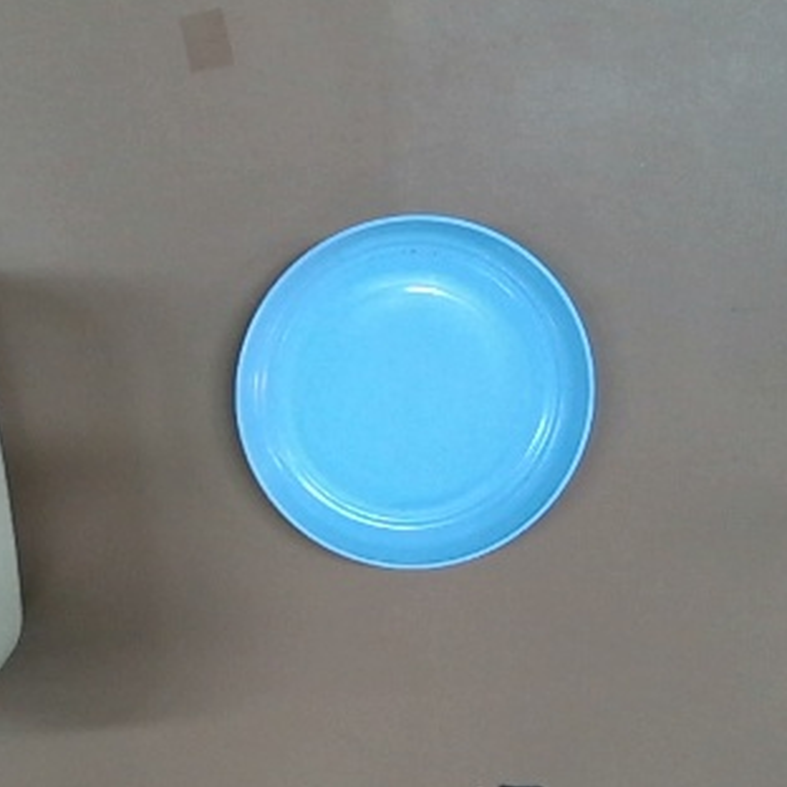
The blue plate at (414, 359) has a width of 0.198 metres.
